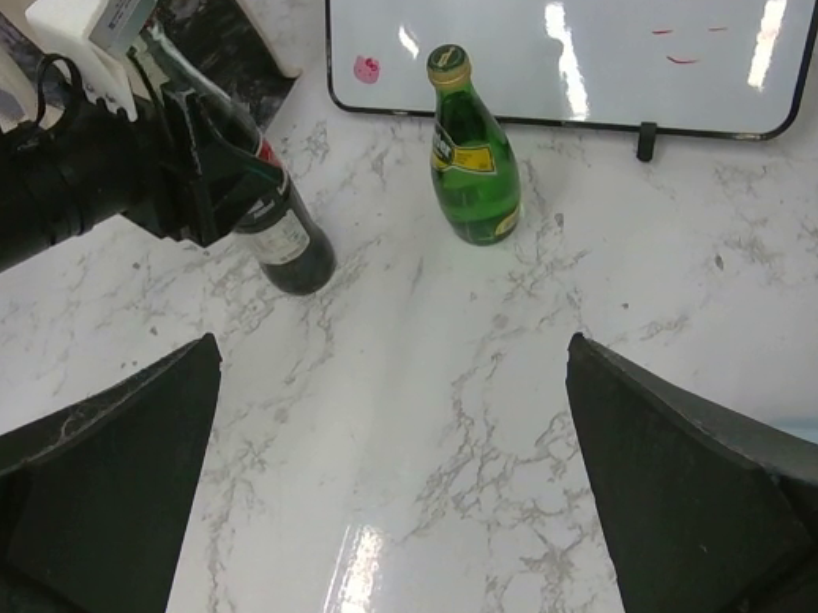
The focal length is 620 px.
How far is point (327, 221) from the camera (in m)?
0.593
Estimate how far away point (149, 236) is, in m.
0.643
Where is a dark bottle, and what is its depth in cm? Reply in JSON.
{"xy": [294, 251], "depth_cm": 50.7}
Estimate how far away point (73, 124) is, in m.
0.338
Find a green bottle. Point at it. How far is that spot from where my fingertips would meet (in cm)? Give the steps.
Where the fingertips would meet: at (390, 354), depth ≈ 14.9 cm
Green bottle: at (476, 180), depth ≈ 45.9 cm
Ahead = object depth - fingertip depth = 45.9 - 14.9 = 31.0 cm
Right of the fingertips ≈ 6.0 cm
Down from the fingertips ≈ -8.6 cm
Distance = √(ahead² + right² + down²) = √(31.0² + 6.0² + (-8.6)²) = 32.7 cm
